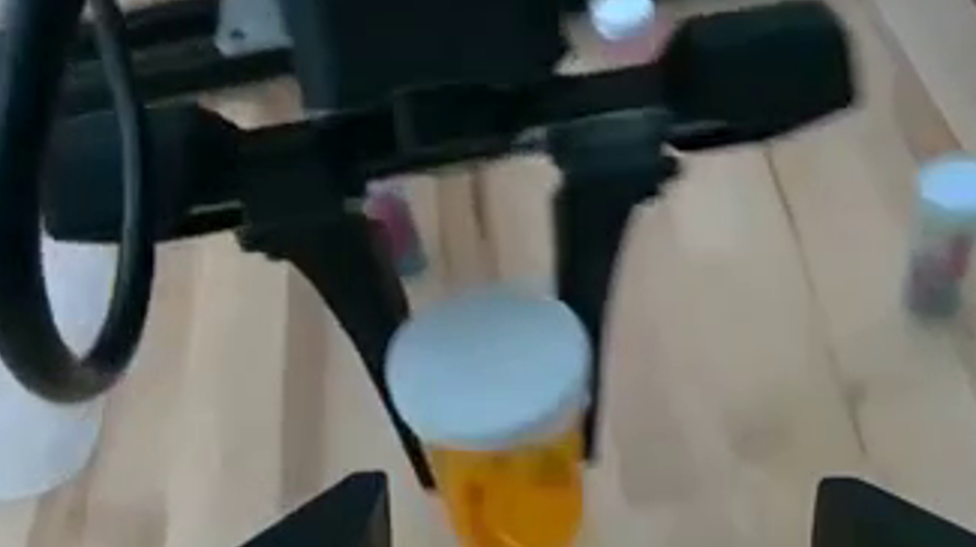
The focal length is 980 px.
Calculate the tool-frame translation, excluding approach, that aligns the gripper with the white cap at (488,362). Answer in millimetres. 17 mm left, 20 mm down
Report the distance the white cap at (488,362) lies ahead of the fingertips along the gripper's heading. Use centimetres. 10.2 cm
